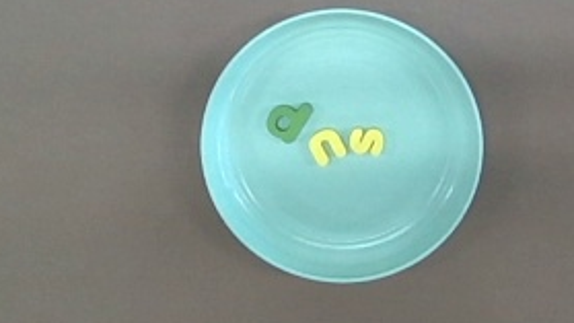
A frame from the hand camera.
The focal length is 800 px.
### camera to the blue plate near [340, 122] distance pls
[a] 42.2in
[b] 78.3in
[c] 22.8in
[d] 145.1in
[c]

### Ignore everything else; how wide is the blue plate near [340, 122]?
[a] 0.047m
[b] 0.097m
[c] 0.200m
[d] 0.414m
[c]

